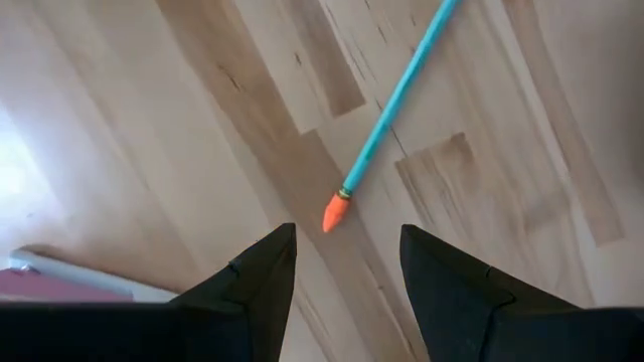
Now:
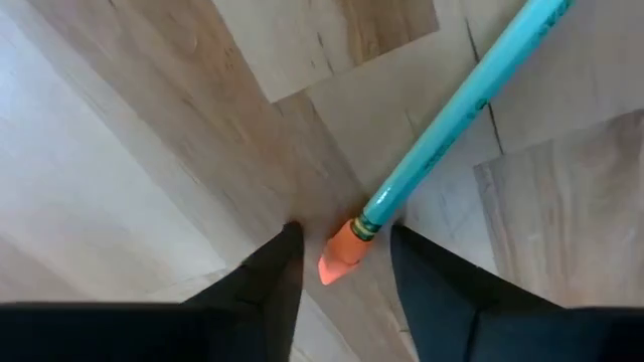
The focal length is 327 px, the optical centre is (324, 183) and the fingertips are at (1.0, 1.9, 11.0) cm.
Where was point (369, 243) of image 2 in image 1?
[347, 202]
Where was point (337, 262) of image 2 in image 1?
[333, 216]
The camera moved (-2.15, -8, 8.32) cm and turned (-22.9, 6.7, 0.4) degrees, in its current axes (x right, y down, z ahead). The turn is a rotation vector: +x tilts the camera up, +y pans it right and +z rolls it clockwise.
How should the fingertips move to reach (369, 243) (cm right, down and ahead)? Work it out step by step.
Same point in image 1: (347, 202)
Lens distortion: small
With the camera's turn undone = (347, 202) rotated by (22.9, -6.7, -0.4) degrees = (308, 67)
Shift in y = 67 - 243 = -176 px
Pixels from centre = 67 - 183 = -116 px
Depth = (focal length × move down - pixels from centre × move ahead) / shift = (327 × (-8) - (-116) × 8.32) / (-176) = (-2616 - (-965.12)) / (-176) = -1650.88 / (-176) = 9.4 cm
Right of the camera = (x - centre x) × depth / focal length = (369 - 324) × 9.4 / 327 = 1.3 cm
Down from the camera = (y - centre y) × depth / focal length = (243 - 183) × 9.4 / 327 = 1.7 cm
Offset = (right, down, depth) - fingertips = (1.3, 1.7, 9.4) - (1.0, 1.9, 11.0) = (0.3, -0.2, -1.6) cm
Would closing now pinch that exact spot? yes
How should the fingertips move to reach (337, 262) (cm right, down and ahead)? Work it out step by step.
Same point in image 1: (333, 216)
Lens distortion: small
With the camera's turn undone = (333, 216) rotated by (22.9, -6.7, -0.4) degrees = (293, 82)
Shift in y = 82 - 262 = -180 px
Pixels from centre = 82 - 183 = -101 px
Depth = (focal length × move down - pixels from centre × move ahead) / shift = (327 × (-8) - (-101) × 8.32) / (-180) = (-2616 - (-840.32)) / (-180) = -1775.68 / (-180) = 9.9 cm
Right of the camera = (x - centre x) × depth / focal length = (337 - 324) × 9.9 / 327 = 0.4 cm
Down from the camera = (y - centre y) × depth / focal length = (262 - 183) × 9.9 / 327 = 2.4 cm
Offset = (right, down, depth) - fingertips = (0.4, 2.4, 9.9) - (1.0, 1.9, 11.0) = (-0.6, 0.5, -1.1) cm
Would closing now pinch that exact spot? yes
